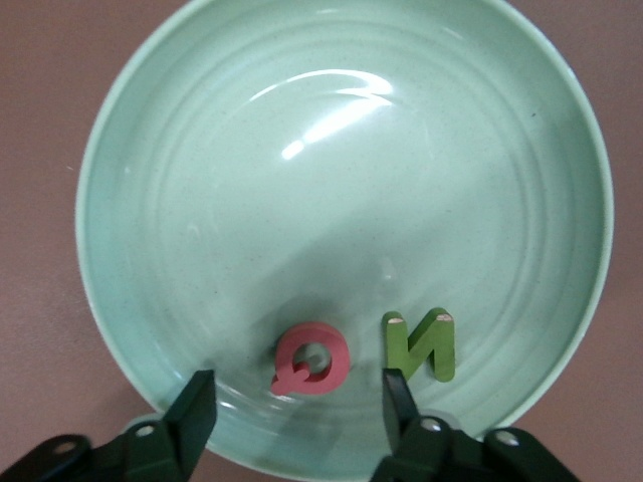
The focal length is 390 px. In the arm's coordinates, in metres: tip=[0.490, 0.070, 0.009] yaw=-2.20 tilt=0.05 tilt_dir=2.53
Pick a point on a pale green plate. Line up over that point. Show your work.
Pale green plate: pixel (332, 201)
Spot straight below the gripper: (298, 376)
Error right in the image ~ 0.015 m
Error up in the image ~ 0.076 m
Image right, in the arm's axes = (cos(yaw), sin(yaw)) = (cos(-2.20), sin(-2.20)) = (-0.589, -0.808)
Image up, in the arm's axes = (-sin(yaw), cos(yaw)) = (0.808, -0.589)
Move = error right * image right + error up * image up = 0.015 * (-0.589, -0.808) + 0.076 * (0.808, -0.589) = (0.053, -0.057) m
New position = tip + move = (0.490, 0.070) + (0.053, -0.057) = (0.543, 0.013) m
Distance to move = sqrt(0.053**2 + (-0.057)**2) = 0.078 m
Lined up already (within 0.02 m)? 0.078 >= 0.02, so no
